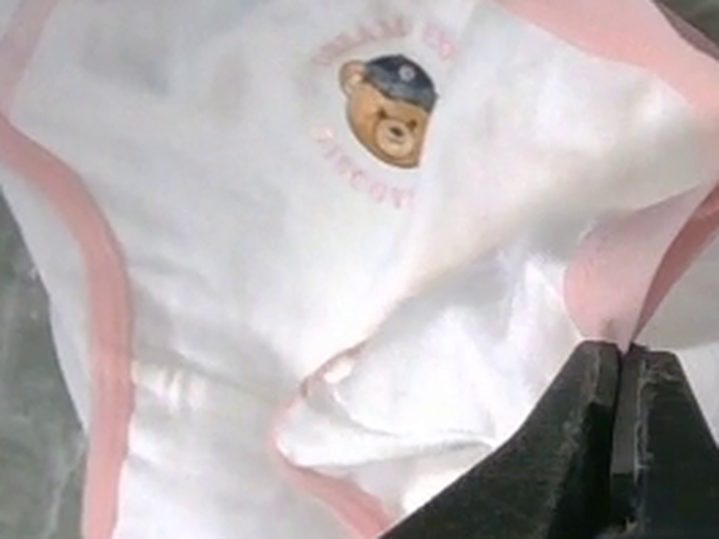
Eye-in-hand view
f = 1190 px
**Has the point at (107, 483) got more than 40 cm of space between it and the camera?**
No

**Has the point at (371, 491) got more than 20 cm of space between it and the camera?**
Yes

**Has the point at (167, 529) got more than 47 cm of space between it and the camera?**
No

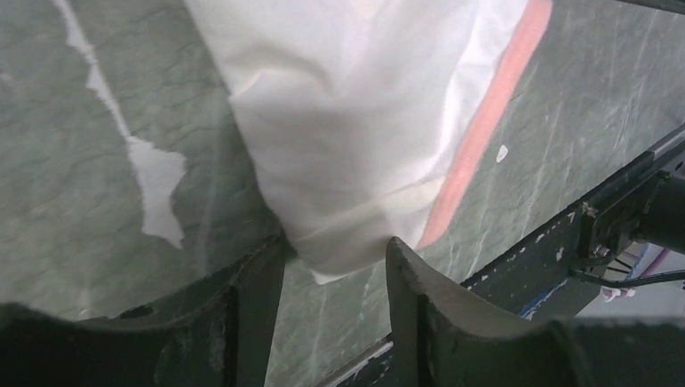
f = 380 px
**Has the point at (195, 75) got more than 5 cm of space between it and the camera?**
Yes

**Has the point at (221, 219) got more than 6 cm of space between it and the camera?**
Yes

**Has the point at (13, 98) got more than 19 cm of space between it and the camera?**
No

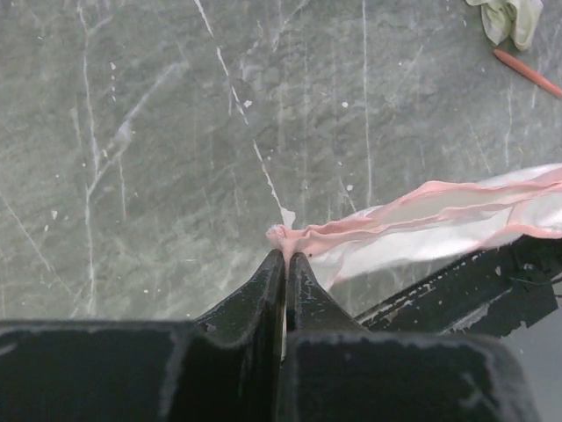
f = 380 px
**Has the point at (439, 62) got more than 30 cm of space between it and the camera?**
Yes

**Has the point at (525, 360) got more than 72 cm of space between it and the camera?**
No

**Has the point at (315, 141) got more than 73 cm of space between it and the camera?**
No

